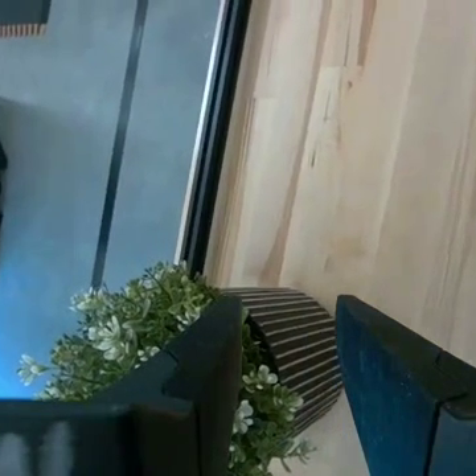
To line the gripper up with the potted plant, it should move 3 inches left and 3 inches down.
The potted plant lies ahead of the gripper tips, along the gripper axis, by 4 inches.
